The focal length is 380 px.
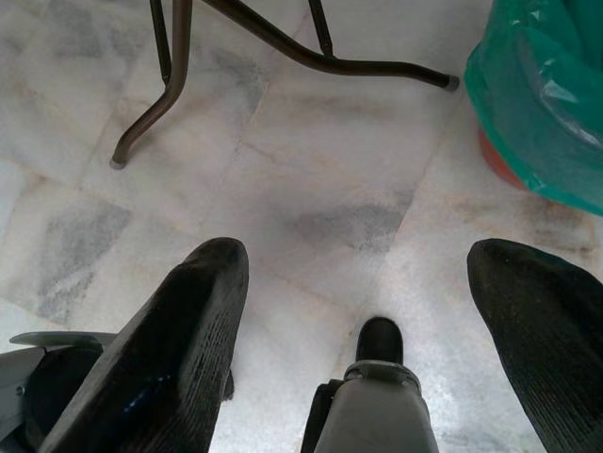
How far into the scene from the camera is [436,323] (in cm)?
59.9

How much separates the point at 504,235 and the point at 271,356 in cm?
42.4

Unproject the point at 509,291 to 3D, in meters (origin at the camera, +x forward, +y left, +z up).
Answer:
(0.081, -0.044, -0.014)

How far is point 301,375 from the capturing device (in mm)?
620

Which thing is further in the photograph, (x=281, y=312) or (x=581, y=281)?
(x=281, y=312)

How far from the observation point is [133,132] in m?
0.64

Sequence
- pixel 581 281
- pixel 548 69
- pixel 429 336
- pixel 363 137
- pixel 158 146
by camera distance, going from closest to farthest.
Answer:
pixel 581 281 < pixel 548 69 < pixel 429 336 < pixel 363 137 < pixel 158 146

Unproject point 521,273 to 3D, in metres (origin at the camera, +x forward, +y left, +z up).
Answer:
(0.077, -0.044, -0.010)

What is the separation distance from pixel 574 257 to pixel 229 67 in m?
0.68

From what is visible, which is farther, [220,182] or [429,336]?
[220,182]

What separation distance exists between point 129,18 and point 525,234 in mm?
881

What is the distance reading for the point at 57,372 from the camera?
12.77 inches

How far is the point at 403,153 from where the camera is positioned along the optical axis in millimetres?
649

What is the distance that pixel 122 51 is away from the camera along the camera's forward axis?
80.1 cm

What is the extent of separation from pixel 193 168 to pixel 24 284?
0.41m

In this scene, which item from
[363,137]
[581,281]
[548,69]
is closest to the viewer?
[581,281]

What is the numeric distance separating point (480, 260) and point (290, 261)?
56.6cm

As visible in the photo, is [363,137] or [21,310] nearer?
[363,137]

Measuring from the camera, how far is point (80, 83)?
0.81 meters

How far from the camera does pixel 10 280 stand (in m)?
0.75

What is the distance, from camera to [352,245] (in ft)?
2.10

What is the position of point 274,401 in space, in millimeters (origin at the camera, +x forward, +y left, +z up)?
(621, 45, -289)

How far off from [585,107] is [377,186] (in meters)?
0.33
